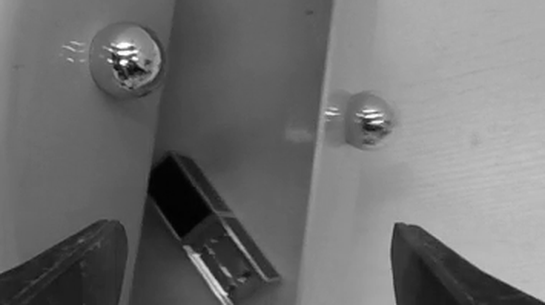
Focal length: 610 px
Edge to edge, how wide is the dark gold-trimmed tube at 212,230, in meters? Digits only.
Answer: 0.026
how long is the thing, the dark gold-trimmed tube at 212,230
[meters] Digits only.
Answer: 0.068
